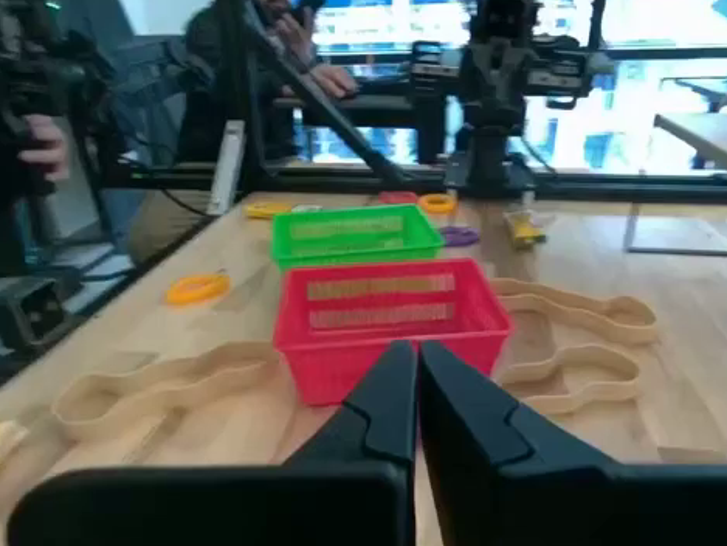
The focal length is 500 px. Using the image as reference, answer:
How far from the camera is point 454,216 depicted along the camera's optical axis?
2.142 ft

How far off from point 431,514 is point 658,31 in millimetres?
2709

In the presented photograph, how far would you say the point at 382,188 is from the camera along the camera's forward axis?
0.749 meters

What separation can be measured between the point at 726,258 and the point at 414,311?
355 mm

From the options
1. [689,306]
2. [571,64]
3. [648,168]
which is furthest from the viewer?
[648,168]

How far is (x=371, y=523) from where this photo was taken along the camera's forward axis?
36 millimetres

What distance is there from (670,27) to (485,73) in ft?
7.703

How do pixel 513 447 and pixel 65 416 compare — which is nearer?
pixel 513 447

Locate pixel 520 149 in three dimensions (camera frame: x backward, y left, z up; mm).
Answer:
(-749, -236, 186)

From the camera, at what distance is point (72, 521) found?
36 millimetres

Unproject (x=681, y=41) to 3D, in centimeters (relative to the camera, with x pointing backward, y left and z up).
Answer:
(-225.6, -146.9, 107.1)

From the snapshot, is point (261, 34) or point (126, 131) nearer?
point (261, 34)

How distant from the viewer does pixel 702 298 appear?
44.2 centimetres

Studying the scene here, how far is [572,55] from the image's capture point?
1.694 feet

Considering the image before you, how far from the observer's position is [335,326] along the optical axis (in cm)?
41.6

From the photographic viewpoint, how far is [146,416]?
338 millimetres

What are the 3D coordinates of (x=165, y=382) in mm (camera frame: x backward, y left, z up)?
(-370, 145, -80)

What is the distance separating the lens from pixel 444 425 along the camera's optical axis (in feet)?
0.265

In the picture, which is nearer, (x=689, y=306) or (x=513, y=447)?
(x=513, y=447)

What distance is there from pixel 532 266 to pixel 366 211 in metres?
0.182

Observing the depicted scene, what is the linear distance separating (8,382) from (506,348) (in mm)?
376

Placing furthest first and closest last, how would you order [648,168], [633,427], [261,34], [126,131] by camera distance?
[126,131] → [648,168] → [261,34] → [633,427]

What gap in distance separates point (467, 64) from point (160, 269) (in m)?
0.391
